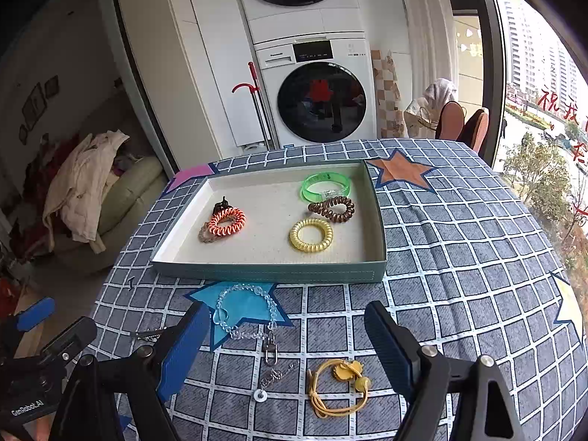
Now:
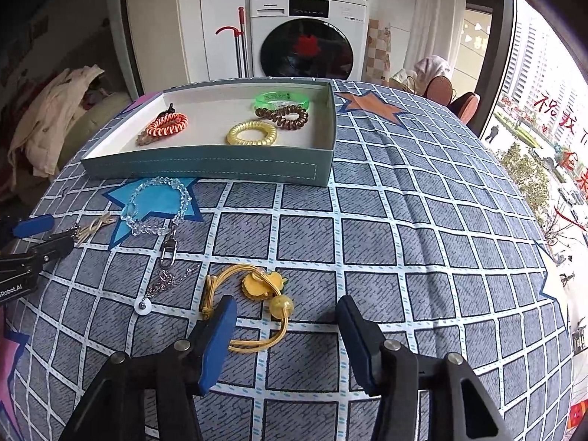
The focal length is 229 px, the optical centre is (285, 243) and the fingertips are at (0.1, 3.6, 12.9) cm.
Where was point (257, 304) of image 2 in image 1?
[345, 383]
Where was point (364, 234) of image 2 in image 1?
[413, 321]
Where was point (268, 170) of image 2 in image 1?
[336, 277]
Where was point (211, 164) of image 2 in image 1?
[288, 275]
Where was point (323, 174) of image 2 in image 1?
[379, 276]
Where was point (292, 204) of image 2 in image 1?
[359, 305]
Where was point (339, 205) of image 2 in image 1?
[393, 299]
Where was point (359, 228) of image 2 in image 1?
[408, 316]
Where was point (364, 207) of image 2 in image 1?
[410, 296]
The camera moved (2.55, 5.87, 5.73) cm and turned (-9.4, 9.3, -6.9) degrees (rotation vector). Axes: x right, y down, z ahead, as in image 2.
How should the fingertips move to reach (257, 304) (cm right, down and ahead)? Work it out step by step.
In image 1: (345, 383)
Lens distortion: too large to triangulate
Estimated depth ≈ 12.7 cm
Right of the camera = (x - centre x) × depth / focal length = (257 - 285) × 12.7 / 229 = -1.6 cm
Down from the camera = (y - centre y) × depth / focal length = (304 - 243) × 12.7 / 229 = 3.4 cm
From the fingertips = (right, down, depth) - fingertips = (-1.6, 3.4, 12.7) - (0.1, 3.6, 12.9) = (-1.7, -0.2, -0.2) cm
Would the fingertips close on that exact spot? yes
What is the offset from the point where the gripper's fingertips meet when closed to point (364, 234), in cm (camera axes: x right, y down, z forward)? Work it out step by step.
In image 1: (413, 321)
Lens distortion: too large to triangulate
Estimated depth ≈ 15.3 cm
Right of the camera ≈ 5.5 cm
Down from the camera ≈ -0.6 cm
From the fingertips = (right, down, depth) - fingertips = (5.5, -0.6, 15.3) - (0.1, 3.6, 12.9) = (5.4, -4.2, 2.4) cm
Would the fingertips close on that exact spot? no
